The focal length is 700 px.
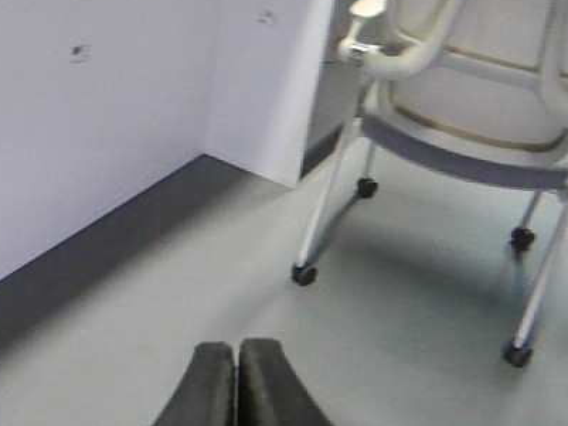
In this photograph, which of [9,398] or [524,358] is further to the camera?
[524,358]

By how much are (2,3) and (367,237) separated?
1.072m

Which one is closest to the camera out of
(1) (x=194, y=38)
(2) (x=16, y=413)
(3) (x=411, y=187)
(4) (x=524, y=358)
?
(2) (x=16, y=413)

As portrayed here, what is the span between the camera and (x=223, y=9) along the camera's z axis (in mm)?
1902

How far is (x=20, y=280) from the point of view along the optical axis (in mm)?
1504

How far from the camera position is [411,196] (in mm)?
2115

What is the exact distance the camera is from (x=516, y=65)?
1250 millimetres

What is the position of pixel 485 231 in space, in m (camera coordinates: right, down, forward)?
(0.561, 0.052, 2.011)

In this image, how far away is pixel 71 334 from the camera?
1.389 meters

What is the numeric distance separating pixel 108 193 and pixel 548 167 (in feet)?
3.345

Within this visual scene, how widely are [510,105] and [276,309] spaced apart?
64.9 centimetres

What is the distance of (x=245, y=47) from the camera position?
1.918m

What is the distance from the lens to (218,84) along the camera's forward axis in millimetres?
2016

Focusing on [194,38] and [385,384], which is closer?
[385,384]

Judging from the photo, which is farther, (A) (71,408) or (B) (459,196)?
(B) (459,196)

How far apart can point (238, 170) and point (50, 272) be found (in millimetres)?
706

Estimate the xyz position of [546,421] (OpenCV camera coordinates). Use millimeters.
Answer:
(512, 410, 1420)

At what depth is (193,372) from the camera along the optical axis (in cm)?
10.0

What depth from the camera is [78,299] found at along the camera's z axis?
1.484 m

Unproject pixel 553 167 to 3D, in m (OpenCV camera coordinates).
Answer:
(0.515, -0.087, 1.394)

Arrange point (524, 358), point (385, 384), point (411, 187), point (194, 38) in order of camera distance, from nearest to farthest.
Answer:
1. point (385, 384)
2. point (524, 358)
3. point (194, 38)
4. point (411, 187)

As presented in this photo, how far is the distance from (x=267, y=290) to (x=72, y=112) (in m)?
0.594

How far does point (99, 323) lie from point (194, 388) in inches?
54.95
